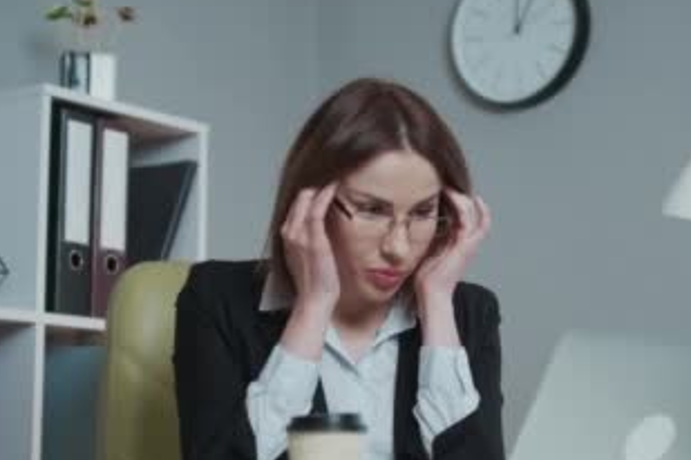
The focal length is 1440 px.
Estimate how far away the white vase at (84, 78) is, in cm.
287.3
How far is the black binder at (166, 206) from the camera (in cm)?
291.4
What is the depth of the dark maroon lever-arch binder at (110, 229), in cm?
275.8
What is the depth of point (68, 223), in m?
2.662
